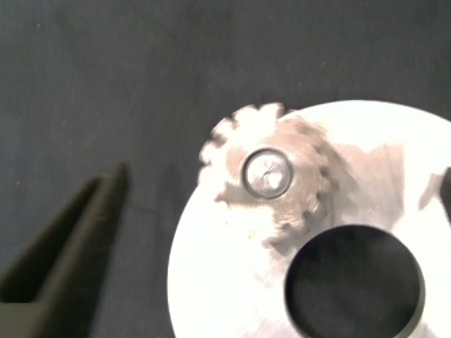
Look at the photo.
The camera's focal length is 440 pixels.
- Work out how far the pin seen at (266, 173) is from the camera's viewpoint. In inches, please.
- approximately 5.6 in
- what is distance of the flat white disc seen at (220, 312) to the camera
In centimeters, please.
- approximately 16.4 cm
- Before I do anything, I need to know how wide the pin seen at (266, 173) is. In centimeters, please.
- approximately 1.6 cm
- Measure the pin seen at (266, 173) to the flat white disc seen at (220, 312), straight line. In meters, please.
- approximately 0.058 m
